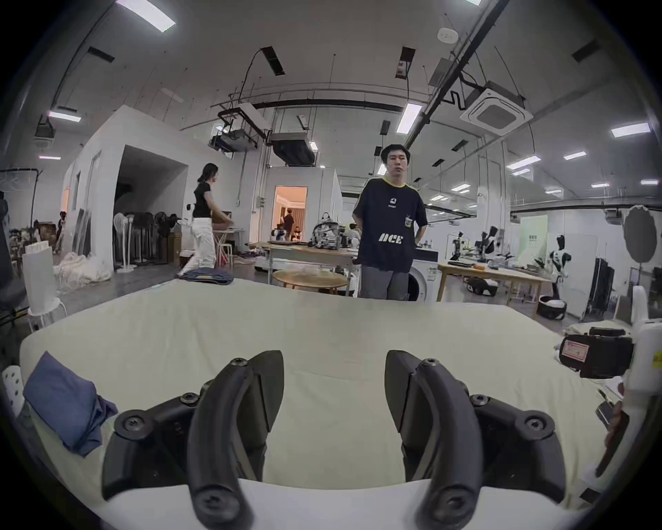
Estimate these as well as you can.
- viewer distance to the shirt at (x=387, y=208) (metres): 1.26
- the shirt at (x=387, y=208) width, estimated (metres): 0.44
